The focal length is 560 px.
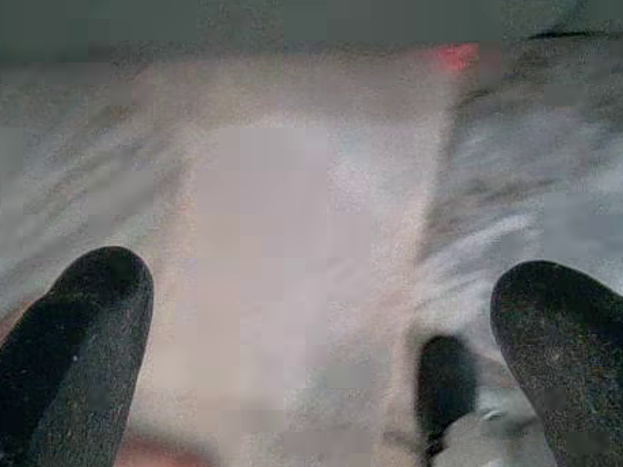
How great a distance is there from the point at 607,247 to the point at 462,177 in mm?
181

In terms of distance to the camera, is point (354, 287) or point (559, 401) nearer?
point (559, 401)

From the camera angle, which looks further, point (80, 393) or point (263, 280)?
point (263, 280)

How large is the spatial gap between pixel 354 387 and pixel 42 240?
49.1 centimetres

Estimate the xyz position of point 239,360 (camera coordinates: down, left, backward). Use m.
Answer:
(0.160, 0.091, -0.684)

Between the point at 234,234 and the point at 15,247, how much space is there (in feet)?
1.156

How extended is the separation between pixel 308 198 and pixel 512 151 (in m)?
0.251

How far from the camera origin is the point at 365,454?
0.652m

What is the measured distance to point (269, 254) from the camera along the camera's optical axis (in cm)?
69.4

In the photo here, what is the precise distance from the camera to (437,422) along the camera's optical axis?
0.606 m

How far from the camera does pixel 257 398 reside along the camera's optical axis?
677mm

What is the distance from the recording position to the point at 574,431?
82 mm

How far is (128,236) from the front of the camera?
0.737m

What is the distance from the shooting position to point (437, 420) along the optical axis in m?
0.606

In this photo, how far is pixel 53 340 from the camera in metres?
0.068

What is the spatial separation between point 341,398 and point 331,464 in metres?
0.079

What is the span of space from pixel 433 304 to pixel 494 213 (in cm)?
13.0

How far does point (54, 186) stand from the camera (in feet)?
2.606

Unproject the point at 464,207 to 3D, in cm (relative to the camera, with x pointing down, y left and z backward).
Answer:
(-3.1, -18.3, -66.8)

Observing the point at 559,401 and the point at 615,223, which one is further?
the point at 615,223

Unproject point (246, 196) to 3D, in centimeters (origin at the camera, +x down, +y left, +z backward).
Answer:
(-4.7, 8.5, -70.9)
